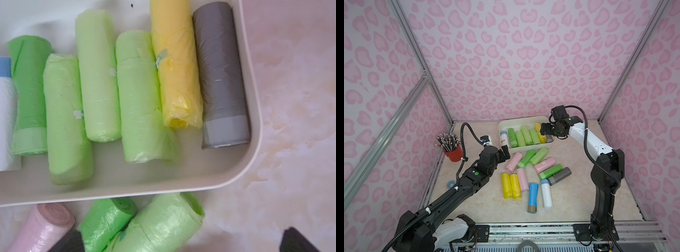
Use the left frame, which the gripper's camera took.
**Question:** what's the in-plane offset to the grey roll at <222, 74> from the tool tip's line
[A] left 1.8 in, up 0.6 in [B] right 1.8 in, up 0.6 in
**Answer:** B

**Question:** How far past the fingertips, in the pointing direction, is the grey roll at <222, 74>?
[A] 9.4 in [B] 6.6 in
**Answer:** B

